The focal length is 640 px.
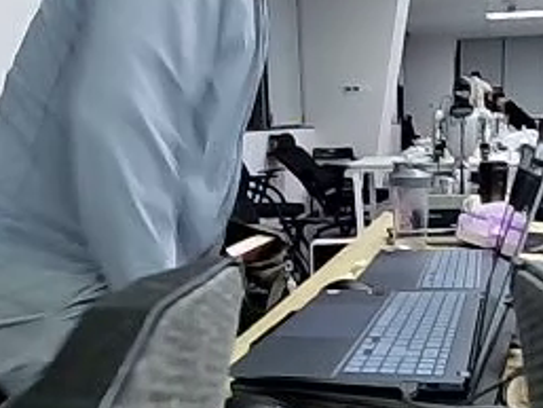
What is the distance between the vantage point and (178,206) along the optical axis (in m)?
0.790

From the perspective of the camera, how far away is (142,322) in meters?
0.074

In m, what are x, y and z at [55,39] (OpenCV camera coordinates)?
(-0.239, -0.185, 0.803)

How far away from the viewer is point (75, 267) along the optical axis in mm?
840

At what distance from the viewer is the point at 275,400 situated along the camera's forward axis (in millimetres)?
641

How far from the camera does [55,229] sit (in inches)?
32.72

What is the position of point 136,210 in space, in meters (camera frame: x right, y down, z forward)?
(-0.145, 0.009, 0.738)

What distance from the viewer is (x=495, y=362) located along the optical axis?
641 millimetres

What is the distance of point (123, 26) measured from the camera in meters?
0.742

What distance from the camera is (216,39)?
0.803 metres

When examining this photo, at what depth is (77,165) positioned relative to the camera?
74.5 cm

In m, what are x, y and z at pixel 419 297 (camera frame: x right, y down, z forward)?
(0.226, 0.142, 0.950)

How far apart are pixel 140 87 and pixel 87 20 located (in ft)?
0.320
